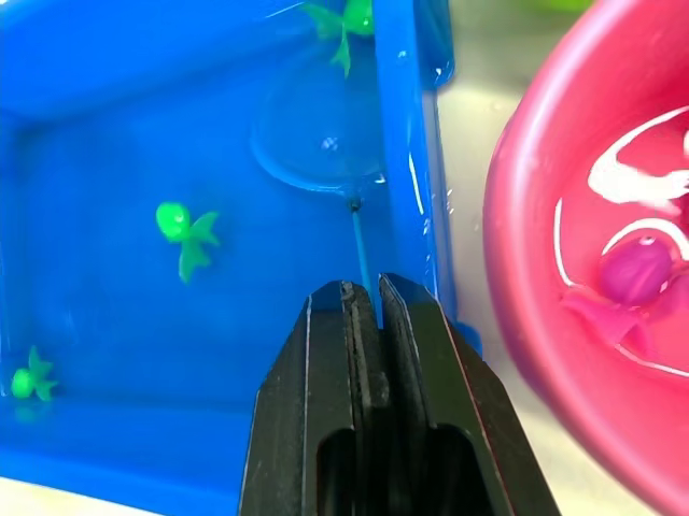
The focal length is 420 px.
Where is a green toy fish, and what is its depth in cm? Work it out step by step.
Pixel: (173, 219)
Edge pixels: (181, 204), (207, 264)
Size in pixels = √((207 − 181)² + (264 − 204)²) = 65 px
True size ≈ 3.0 cm
Depth = focal length × true size ÷ size in pixels = 420 × 3.0 ÷ 65 = 19.4 cm
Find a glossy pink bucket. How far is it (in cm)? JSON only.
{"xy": [635, 117], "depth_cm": 12.9}
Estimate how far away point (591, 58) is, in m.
0.078
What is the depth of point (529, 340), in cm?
7.8
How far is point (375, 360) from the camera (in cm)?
6.7
